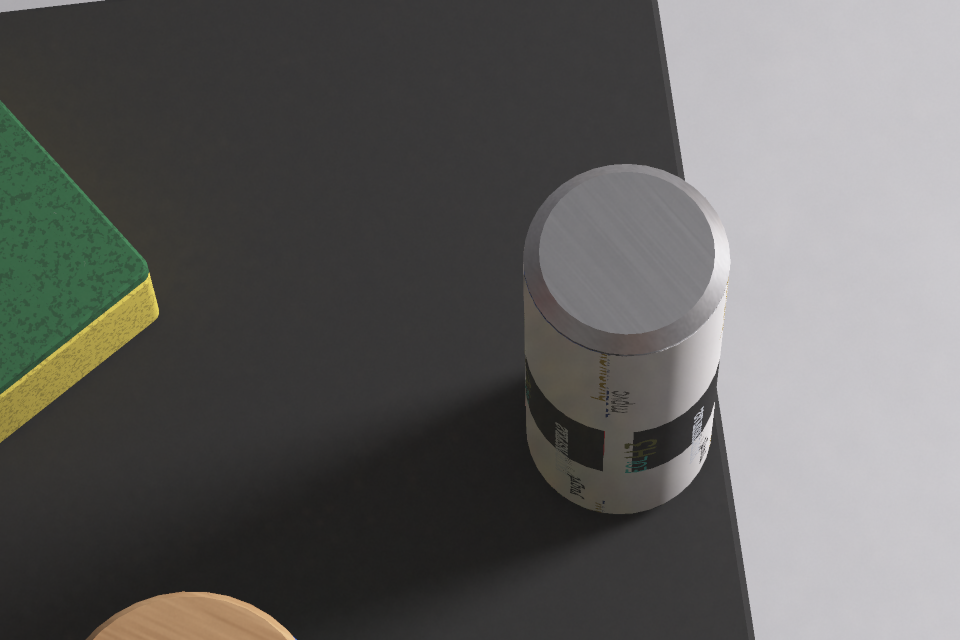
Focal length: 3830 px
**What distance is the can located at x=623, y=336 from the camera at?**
97.1 cm

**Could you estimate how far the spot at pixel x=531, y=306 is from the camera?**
98.6 cm

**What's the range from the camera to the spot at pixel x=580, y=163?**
113.5 cm

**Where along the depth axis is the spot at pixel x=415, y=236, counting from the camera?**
112.7 cm

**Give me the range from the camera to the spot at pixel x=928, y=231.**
196.2 cm

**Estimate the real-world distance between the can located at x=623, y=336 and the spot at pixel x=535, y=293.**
2.6 cm

